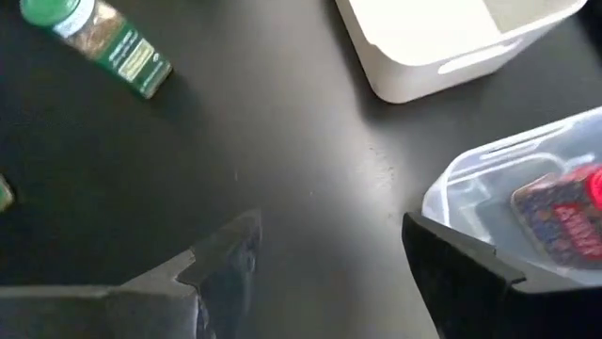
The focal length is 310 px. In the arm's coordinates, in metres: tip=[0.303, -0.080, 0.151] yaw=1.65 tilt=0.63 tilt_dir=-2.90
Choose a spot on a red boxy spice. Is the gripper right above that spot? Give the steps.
Red boxy spice: at (564, 216)
Where the gripper would land: (341, 240)
Gap right in the picture ≈ 0.146 m
Gap up in the picture ≈ 0.014 m
Picture right, in the arm's axes = (cos(yaw), sin(yaw)) = (cos(1.65), sin(1.65)) = (-0.079, 0.997)
Picture up, in the arm's axes = (-sin(yaw), cos(yaw)) = (-0.997, -0.079)
Move = gap right × picture right + gap up × picture up = 0.146 × (-0.079, 0.997) + 0.014 × (-0.997, -0.079) = (-0.025, 0.144) m
Goal = tip + move = (0.303, -0.080) + (-0.025, 0.144) = (0.278, 0.064) m
Distance to move = √((-0.025)² + 0.144²) = 0.146 m
Lined up (within 0.02 m)? 0.146 ≥ 0.02, so no
